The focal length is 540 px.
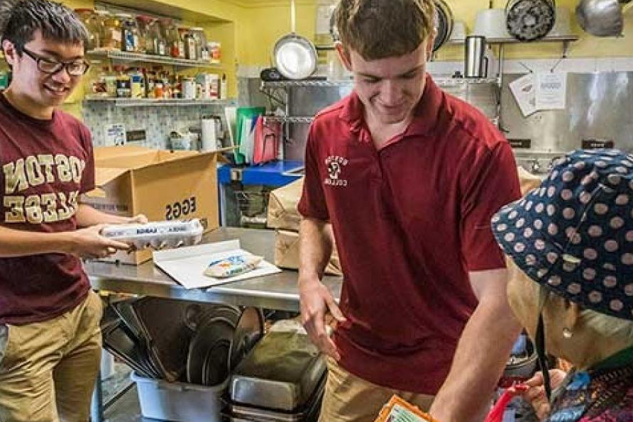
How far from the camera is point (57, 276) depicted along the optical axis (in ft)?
5.32

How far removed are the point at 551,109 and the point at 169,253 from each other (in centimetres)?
366

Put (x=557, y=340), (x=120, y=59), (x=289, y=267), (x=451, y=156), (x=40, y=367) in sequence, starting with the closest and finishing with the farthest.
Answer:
(x=557, y=340) < (x=451, y=156) < (x=40, y=367) < (x=289, y=267) < (x=120, y=59)

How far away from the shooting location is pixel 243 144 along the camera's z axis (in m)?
4.96

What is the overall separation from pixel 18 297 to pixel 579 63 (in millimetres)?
4423

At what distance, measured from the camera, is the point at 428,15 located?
1081mm

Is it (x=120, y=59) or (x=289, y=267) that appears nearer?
(x=289, y=267)

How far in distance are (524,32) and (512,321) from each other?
144 inches

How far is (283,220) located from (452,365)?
101 centimetres

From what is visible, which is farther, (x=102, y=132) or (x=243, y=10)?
(x=243, y=10)

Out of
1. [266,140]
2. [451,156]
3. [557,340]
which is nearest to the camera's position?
[557,340]

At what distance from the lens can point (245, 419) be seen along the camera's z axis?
205cm

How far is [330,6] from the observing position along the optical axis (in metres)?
4.69

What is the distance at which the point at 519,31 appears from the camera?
4.12 m

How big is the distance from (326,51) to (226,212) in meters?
1.77

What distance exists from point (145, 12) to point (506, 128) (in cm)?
317

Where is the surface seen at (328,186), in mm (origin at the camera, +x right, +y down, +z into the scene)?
(32, -62, 1333)

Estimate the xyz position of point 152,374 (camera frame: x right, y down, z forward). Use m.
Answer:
(-0.63, 0.63, 2.13)

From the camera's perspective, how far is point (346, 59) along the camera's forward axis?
1200 mm

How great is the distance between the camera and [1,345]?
1.51 m

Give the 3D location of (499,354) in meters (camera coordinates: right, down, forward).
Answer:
(0.36, 0.28, 1.07)

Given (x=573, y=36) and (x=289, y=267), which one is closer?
(x=289, y=267)

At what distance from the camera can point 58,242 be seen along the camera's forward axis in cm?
150
